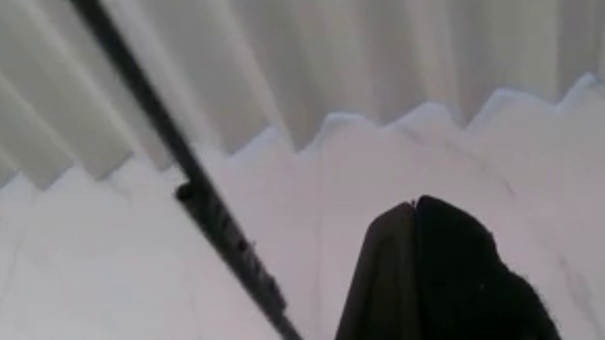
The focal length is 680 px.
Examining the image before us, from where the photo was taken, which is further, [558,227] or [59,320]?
[59,320]

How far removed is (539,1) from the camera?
4.529ft

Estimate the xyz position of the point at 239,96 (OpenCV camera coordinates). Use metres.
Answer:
(-0.145, -0.171, 1.651)

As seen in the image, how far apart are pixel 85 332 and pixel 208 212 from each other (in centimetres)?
96.5

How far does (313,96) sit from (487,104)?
1.386ft

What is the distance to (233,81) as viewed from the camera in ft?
5.295

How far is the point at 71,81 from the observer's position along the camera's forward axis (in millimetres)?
1605

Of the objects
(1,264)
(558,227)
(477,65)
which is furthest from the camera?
(1,264)

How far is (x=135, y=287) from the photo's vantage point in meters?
1.576

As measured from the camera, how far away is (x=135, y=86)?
62.1cm

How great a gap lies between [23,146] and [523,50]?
123.6 cm

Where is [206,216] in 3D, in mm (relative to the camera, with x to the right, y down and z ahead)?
(-99, 51, 717)

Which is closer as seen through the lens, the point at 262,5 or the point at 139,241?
the point at 262,5

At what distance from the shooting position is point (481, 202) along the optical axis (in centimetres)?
145.1

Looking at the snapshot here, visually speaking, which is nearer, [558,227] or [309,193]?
[558,227]

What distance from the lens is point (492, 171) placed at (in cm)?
150.9

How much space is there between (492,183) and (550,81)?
0.273 meters

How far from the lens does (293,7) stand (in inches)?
57.71

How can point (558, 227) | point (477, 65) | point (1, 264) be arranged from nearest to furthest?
point (558, 227) → point (477, 65) → point (1, 264)

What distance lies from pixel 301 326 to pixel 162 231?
0.463m

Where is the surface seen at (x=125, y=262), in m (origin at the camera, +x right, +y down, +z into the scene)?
(-0.419, 0.225, 1.631)

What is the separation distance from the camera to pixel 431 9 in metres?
1.424

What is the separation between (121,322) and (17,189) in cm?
56.7
